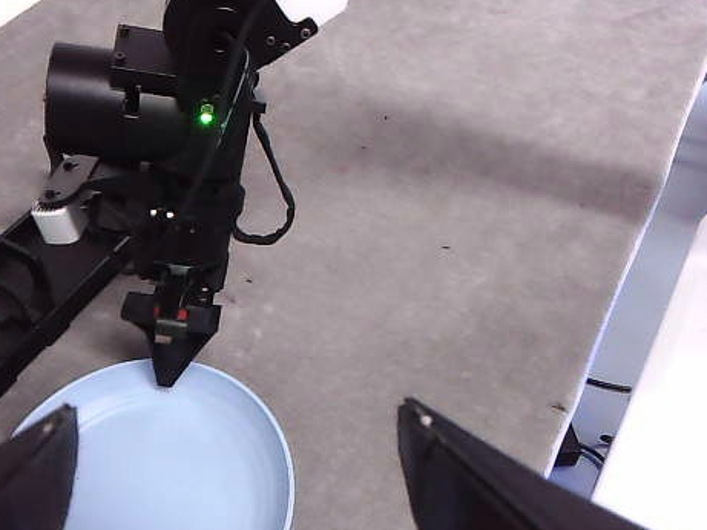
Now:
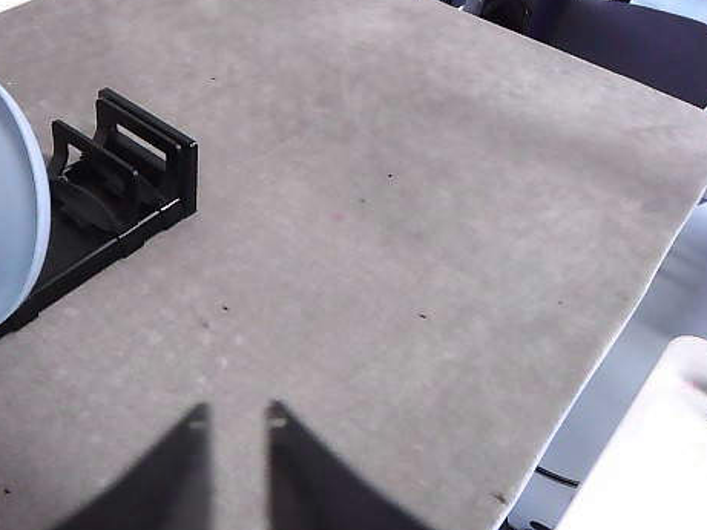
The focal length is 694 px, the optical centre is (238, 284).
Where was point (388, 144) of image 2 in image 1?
[378, 88]
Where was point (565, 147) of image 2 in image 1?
[557, 52]
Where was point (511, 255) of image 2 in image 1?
[523, 169]
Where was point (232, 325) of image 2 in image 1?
[259, 295]
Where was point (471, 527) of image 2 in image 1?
[536, 440]
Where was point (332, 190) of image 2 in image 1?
[330, 145]
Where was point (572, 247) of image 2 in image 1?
[584, 148]
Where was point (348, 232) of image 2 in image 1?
[355, 181]
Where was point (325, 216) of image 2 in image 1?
[329, 171]
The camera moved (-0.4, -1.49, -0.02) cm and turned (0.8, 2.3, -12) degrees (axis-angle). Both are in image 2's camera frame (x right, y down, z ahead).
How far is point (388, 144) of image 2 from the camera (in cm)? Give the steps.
In image 1: (378, 88)
Lens distortion: small
Corrected for the turn = (378, 88) rotated by (-0.8, -2.3, 12) degrees = (385, 130)
Disparity in y = 130 - 144 = -14 px
Pixels from centre = 130 - 284 = -154 px
Depth = (focal length · move down - pixels from centre · move ahead) / disparity = (694 · (-1.49) - (-154) · (-0.02)) / (-14) = (-1034.06 - 3.08) / (-14) = -1037.14 / (-14) = 74.1 cm
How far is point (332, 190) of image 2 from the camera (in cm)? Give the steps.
In image 1: (330, 145)
Lens distortion: small
Corrected for the turn = (330, 145) rotated by (-0.8, -2.3, 12) degrees = (327, 175)
Disparity in y = 175 - 190 = -15 px
Pixels from centre = 175 - 284 = -109 px
Depth = (focal length · move down - pixels from centre · move ahead) / disparity = (694 · (-1.49) - (-109) · (-0.02)) / (-15) = (-1034.06 - 2.18) / (-15) = -1036.24 / (-15) = 69.1 cm
